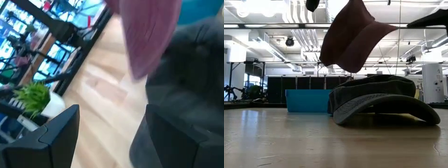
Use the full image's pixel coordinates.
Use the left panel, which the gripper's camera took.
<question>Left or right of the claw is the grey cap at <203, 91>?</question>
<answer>right</answer>
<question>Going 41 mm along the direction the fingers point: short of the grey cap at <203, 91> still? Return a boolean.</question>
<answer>true</answer>
